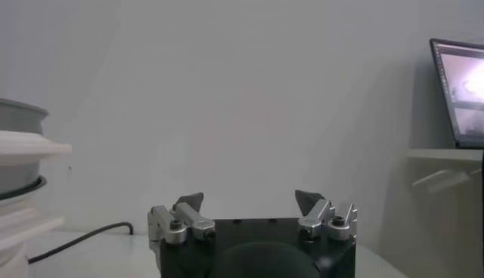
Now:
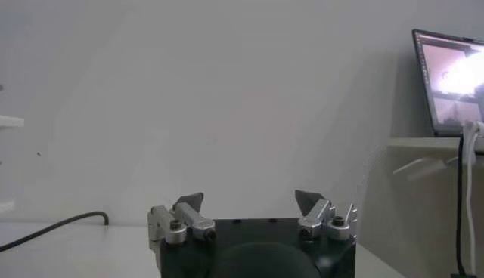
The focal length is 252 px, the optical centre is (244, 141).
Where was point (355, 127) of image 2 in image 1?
[373, 138]
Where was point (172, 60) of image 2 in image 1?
[192, 77]
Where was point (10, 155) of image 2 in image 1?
[45, 168]
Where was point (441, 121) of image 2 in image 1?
[463, 132]
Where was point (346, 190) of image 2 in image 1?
[365, 202]
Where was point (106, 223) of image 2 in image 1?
[131, 233]
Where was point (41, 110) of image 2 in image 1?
[73, 127]
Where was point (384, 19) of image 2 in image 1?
[400, 30]
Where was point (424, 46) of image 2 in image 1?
[443, 55]
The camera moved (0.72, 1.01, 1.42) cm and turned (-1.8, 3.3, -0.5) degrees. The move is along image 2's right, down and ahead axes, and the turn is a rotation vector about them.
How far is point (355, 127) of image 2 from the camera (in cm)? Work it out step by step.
Match in image 1: (373, 138)
Lens distortion: small
With the camera's turn undone = (373, 138) rotated by (1.8, -3.3, 0.5) degrees = (355, 131)
Parallax in y = 131 - 127 = 4 px, too small to triangulate
Estimated depth ~ 59.3 cm
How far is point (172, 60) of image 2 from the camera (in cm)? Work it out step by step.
Match in image 1: (192, 77)
Lens distortion: small
With the camera's turn undone = (192, 77) rotated by (1.8, -3.3, 0.5) degrees = (177, 67)
Parallax in y = 67 - 60 = 7 px, too small to triangulate
Estimated depth ~ 50.9 cm
